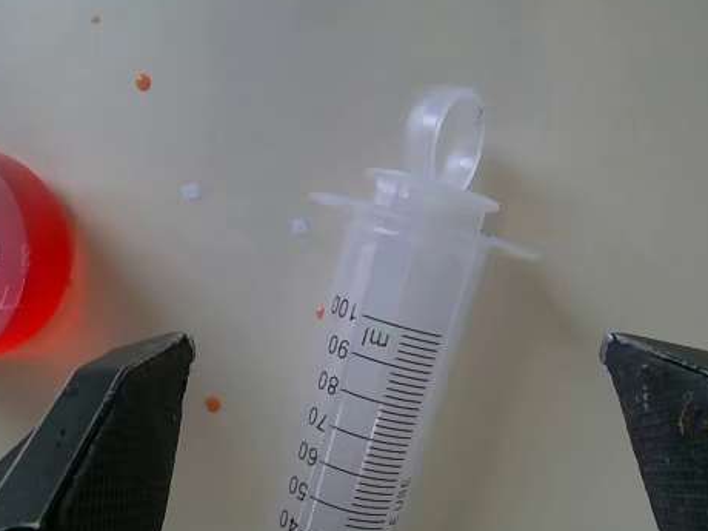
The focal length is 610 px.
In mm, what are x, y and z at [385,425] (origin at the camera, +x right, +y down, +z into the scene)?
(8, 40, 149)

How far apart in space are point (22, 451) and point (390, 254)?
0.10 meters

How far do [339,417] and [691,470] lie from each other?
0.09m

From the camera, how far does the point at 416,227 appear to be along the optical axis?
5.65 inches

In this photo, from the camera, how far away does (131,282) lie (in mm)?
183

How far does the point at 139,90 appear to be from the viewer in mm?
182

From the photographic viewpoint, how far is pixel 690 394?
0.08 meters

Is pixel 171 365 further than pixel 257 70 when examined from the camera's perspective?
No

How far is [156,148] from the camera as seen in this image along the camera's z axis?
0.18m

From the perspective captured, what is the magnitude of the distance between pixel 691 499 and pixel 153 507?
68mm

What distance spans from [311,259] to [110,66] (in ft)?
0.28

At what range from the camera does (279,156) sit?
177 mm

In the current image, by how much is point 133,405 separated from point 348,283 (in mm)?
84

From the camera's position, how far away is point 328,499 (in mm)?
151

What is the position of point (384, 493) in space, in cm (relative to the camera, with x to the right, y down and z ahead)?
(0.8, 5.8, 15.2)

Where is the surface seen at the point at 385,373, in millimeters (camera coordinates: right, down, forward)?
(8, 26, 147)

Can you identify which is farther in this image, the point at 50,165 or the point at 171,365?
the point at 50,165

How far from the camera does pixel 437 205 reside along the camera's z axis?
144 mm

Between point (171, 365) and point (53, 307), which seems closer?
point (171, 365)

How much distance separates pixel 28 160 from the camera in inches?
7.25
